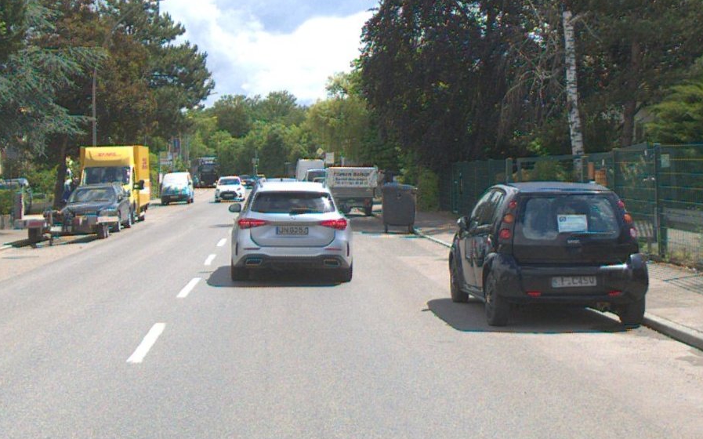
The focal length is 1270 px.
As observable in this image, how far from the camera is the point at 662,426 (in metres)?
8.02

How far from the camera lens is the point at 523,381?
9.81 metres

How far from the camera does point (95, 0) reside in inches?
2636

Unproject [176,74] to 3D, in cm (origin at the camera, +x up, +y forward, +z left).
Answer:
(820, 7433, 1033)

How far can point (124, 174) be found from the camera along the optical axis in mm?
45937

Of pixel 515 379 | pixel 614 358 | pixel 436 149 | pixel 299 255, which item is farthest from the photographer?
pixel 436 149

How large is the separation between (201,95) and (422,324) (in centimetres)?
6085

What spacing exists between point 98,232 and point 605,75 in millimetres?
18587

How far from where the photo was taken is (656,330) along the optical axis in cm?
1287

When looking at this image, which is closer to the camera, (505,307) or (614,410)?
(614,410)

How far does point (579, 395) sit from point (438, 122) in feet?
109

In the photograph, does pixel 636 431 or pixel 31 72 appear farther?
pixel 31 72

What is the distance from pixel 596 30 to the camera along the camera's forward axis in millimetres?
36911

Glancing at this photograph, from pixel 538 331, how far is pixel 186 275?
848 cm

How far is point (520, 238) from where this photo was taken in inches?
519

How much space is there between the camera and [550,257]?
13253mm

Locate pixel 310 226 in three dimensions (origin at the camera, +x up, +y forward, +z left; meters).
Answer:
(-0.10, 17.82, 0.58)

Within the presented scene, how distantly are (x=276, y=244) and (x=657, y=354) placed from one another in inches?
294

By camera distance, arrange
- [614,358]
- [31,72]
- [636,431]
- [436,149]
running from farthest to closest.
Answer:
[436,149], [31,72], [614,358], [636,431]

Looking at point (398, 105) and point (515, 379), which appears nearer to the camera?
point (515, 379)

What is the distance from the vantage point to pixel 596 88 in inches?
1600

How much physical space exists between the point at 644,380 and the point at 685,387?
34cm

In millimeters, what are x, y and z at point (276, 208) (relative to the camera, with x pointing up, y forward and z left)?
(143, 17747, 1055)
